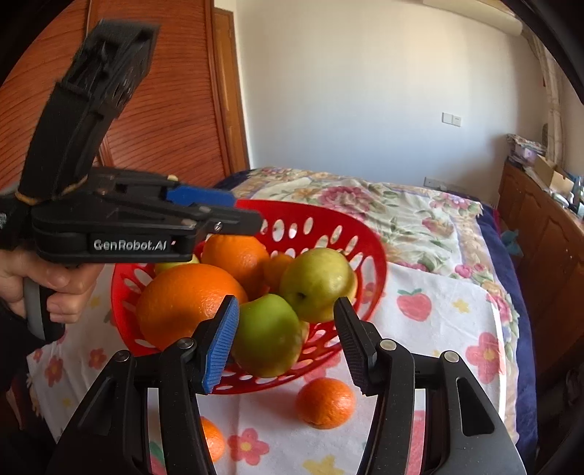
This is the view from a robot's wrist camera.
[INFO] point-to-point distance the red perforated basket seen at (328, 216)–the yellow-green pear seen at (317, 281): 0.113 m.
[INFO] more distant: the yellow-green pear seen at (317, 281) or the red perforated basket seen at (328, 216): The red perforated basket.
[INFO] the strawberry-print cloth seen at (438, 311) depth: 0.218 m.
